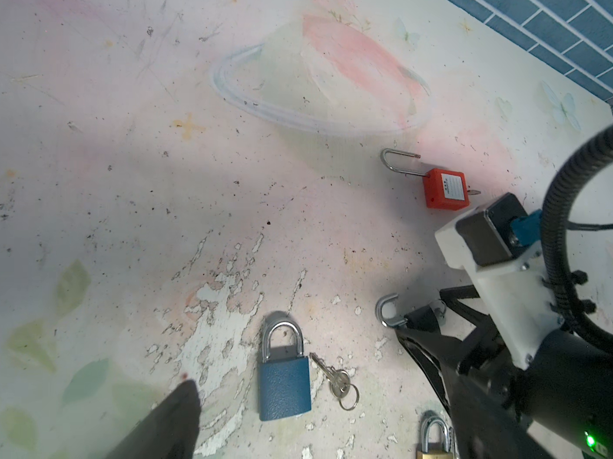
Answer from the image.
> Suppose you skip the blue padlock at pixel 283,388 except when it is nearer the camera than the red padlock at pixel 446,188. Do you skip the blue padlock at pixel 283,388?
no
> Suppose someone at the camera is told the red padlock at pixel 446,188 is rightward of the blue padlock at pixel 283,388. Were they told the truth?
yes
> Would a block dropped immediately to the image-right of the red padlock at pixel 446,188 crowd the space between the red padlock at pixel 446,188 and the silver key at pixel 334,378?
no
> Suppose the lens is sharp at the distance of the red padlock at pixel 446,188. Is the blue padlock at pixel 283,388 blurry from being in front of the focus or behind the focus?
in front of the focus
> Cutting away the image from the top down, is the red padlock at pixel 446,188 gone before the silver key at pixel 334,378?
yes
